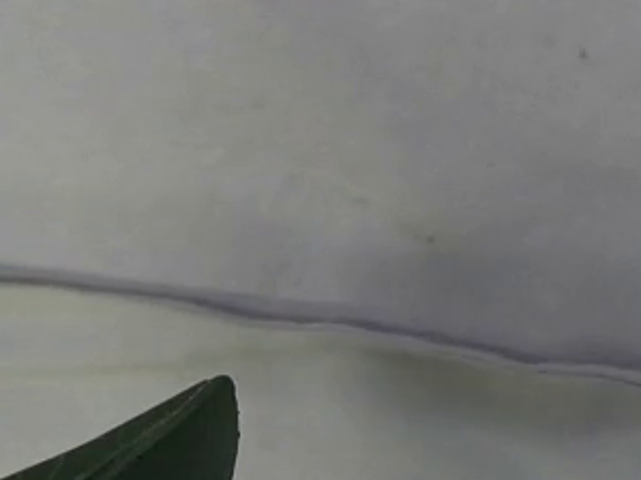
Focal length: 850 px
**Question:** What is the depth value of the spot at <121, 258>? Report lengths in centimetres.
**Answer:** 19.4 centimetres

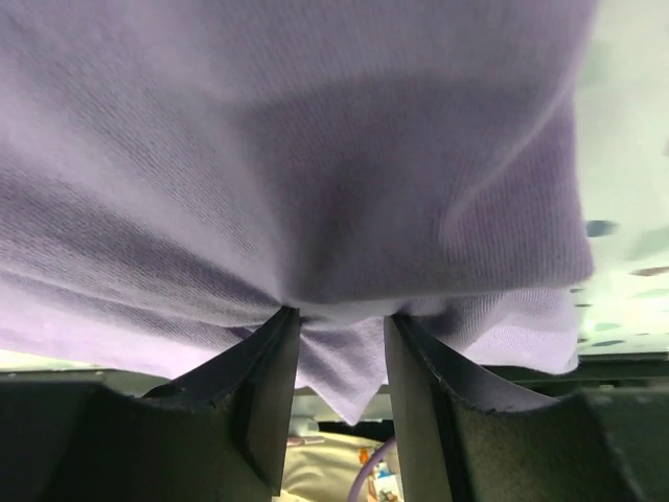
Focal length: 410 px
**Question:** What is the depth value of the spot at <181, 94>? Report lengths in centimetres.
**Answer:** 6.5 centimetres

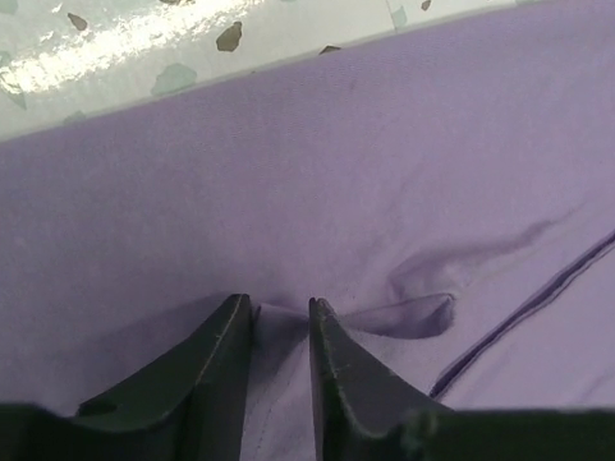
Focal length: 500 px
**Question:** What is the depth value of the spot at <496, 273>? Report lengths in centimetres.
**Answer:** 21.8 centimetres

